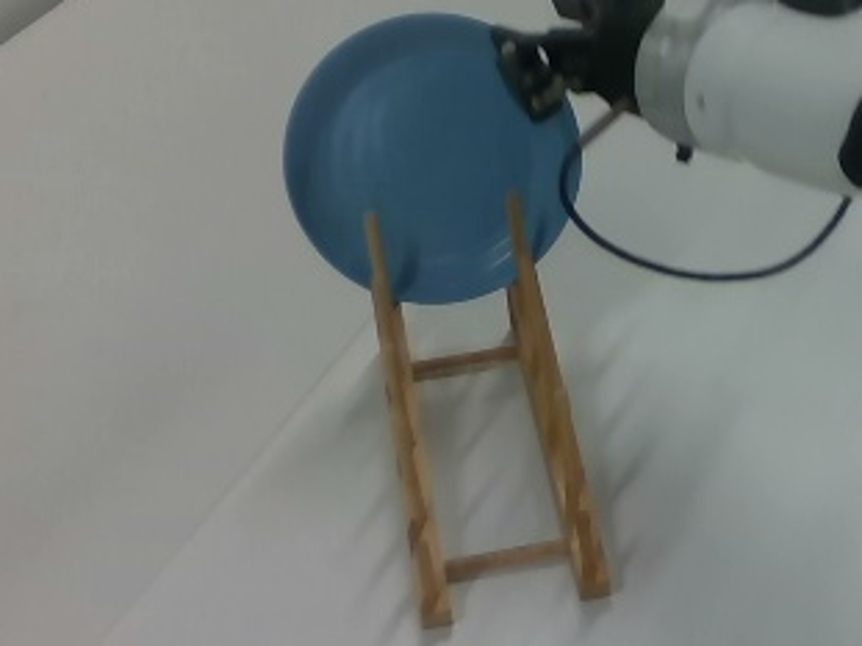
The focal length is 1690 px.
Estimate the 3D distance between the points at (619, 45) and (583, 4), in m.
0.132
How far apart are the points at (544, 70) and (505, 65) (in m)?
0.031
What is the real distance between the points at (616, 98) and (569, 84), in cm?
4.1
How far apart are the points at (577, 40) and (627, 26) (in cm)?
6.1
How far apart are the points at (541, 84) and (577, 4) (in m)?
0.099
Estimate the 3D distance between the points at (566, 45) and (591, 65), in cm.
4.7
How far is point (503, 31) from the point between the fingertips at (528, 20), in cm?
3.2
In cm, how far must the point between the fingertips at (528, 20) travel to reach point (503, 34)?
3.6
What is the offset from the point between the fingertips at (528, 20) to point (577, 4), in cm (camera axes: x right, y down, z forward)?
3.3, -0.7, -1.8
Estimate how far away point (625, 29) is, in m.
0.953
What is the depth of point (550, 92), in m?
0.999
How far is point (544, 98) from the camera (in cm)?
100.0
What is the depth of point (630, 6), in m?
0.964
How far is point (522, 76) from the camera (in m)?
1.004
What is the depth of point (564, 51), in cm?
101.3
